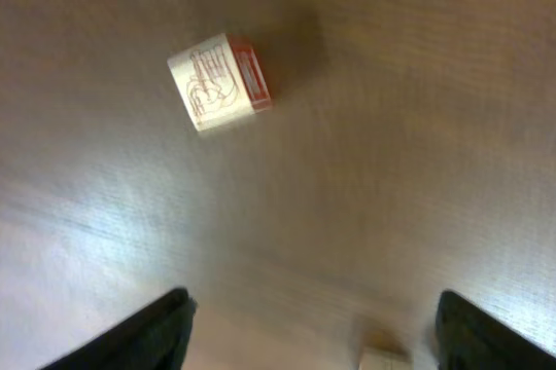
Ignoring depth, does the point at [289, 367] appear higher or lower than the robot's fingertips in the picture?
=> lower
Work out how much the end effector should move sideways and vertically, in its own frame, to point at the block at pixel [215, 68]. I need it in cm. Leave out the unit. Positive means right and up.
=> [-4.2, 5.7]
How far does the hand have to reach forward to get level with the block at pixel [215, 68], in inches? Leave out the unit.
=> 3.1
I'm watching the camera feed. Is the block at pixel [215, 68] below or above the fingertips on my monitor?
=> above
